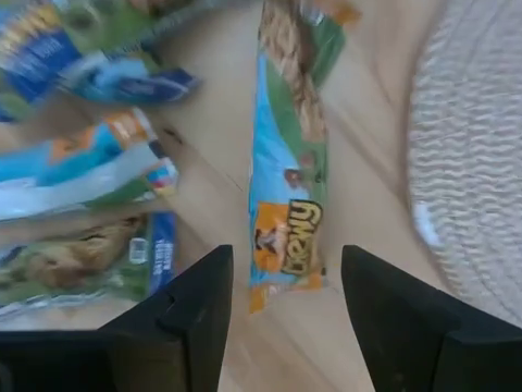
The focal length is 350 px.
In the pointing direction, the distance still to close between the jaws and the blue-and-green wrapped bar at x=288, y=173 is 0.03 m.
